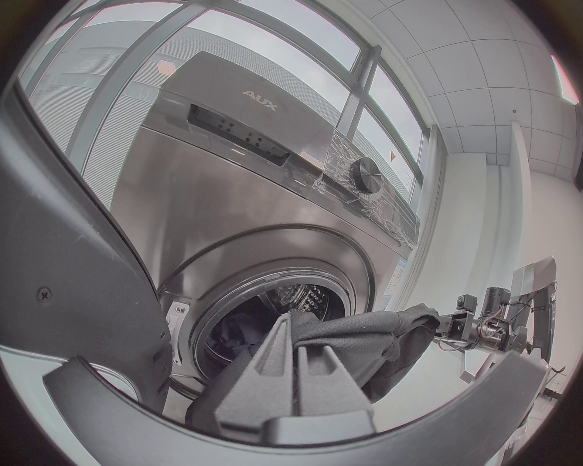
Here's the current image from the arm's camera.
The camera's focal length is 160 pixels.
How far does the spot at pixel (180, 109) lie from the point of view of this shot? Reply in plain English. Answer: 114 mm, roughly.
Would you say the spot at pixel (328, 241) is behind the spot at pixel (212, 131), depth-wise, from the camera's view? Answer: Yes.
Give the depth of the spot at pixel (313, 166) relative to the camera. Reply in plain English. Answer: About 182 mm from the camera.
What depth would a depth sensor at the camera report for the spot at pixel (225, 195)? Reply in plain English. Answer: Maybe 157 mm.
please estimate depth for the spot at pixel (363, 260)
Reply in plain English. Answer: About 281 mm from the camera.
